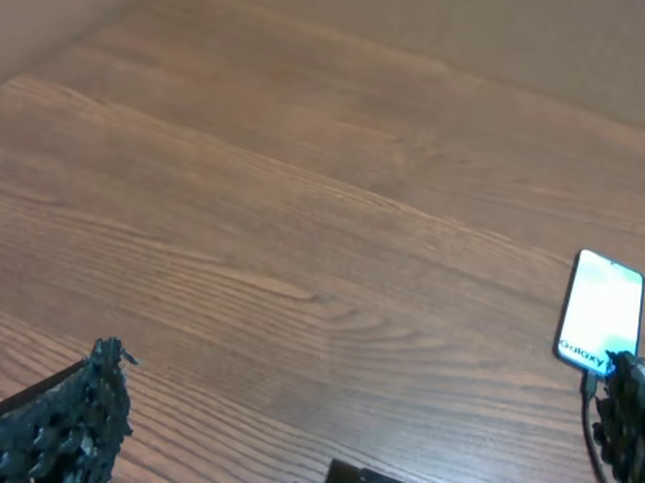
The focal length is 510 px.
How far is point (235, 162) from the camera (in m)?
0.59
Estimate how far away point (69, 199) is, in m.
0.50
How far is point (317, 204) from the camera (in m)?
0.57
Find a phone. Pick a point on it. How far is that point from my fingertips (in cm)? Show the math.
Where the fingertips would meet: pixel (366, 382), depth ≈ 9.5 cm
Phone: pixel (603, 309), depth ≈ 52.4 cm
Forward = object depth - fingertip depth = 52.4 - 9.5 = 42.9 cm
Right of the fingertips ≈ 24.3 cm
Down from the fingertips ≈ 7.6 cm
Distance = √(forward² + right² + down²) = √(42.9² + 24.3² + 7.6²) = 49.9 cm
